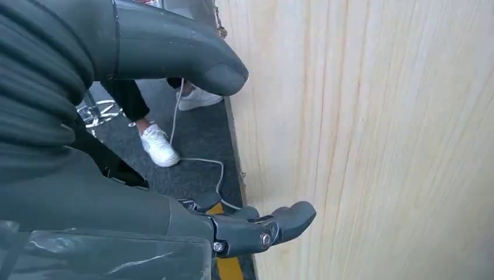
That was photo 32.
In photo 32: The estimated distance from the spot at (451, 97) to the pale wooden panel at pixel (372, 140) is 2.8 inches.
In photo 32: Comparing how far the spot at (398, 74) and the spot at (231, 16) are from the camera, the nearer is the spot at (231, 16).
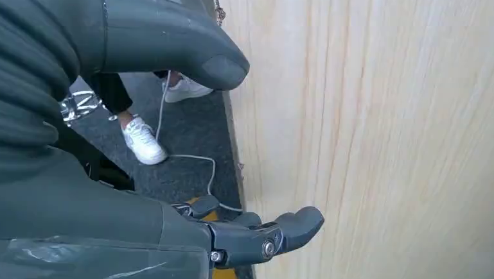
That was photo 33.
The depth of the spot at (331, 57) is 5.9 inches.
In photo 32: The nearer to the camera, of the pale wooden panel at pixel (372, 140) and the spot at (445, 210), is the pale wooden panel at pixel (372, 140).
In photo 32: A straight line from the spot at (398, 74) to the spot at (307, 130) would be 2.7 inches long.
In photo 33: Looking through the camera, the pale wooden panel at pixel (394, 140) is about 8.1 inches away.
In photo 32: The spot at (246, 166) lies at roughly 6.2 inches from the camera.
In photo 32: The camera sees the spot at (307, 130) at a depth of 6.3 inches.
